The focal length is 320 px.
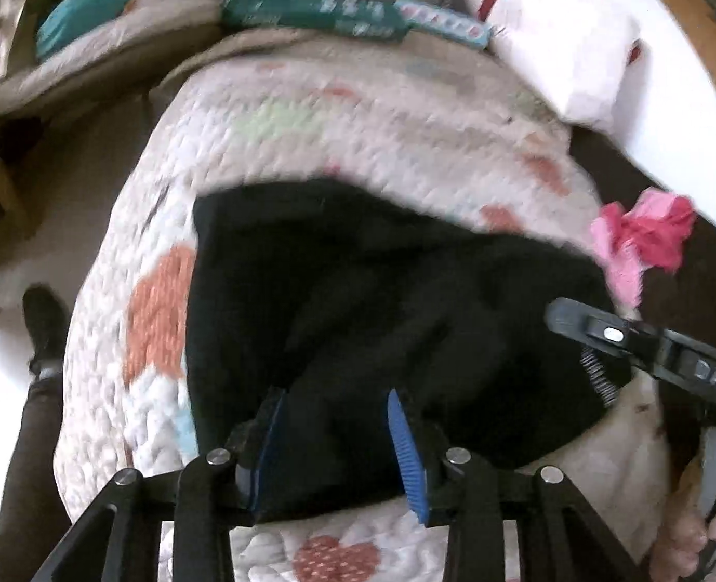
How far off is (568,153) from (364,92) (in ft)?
1.604

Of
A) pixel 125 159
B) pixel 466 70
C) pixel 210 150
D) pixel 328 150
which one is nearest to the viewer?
pixel 210 150

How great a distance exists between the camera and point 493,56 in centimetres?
52.3

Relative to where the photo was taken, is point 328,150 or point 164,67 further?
point 164,67

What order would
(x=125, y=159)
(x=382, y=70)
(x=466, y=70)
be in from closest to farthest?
(x=382, y=70) → (x=466, y=70) → (x=125, y=159)

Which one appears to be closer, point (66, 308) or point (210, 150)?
point (210, 150)

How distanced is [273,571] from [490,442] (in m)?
0.143

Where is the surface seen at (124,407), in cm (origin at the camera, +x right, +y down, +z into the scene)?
(-13.6, 6.6, 14.1)

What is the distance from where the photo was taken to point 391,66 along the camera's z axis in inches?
18.89

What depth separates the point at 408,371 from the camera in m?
0.165

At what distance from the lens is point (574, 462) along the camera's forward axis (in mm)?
186

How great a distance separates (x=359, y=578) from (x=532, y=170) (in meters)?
0.497

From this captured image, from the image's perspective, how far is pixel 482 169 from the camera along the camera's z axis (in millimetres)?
360

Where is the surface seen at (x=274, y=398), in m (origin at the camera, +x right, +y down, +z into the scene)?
(-0.027, 0.035, 0.097)

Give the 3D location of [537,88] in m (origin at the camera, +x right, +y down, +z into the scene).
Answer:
(0.380, -0.428, 0.491)

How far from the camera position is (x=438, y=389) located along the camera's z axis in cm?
16.2

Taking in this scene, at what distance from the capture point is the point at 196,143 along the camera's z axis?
0.849 feet

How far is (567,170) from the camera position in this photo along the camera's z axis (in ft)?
1.414

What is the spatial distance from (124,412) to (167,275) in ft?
0.310

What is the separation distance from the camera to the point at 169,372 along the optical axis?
0.155 m

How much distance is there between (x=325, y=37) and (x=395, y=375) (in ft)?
1.870

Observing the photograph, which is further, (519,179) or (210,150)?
(519,179)

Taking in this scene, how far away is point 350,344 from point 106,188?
2.641ft
